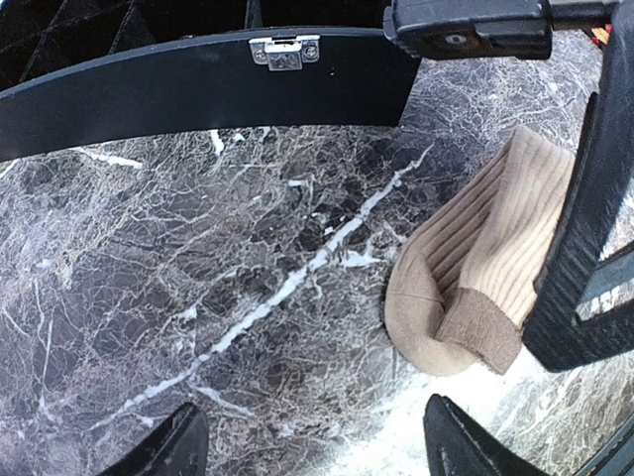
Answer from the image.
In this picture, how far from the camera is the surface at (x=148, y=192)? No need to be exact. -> around 20 cm
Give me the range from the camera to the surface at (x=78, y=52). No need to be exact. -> around 20 cm
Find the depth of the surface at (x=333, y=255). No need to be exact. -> around 18 cm
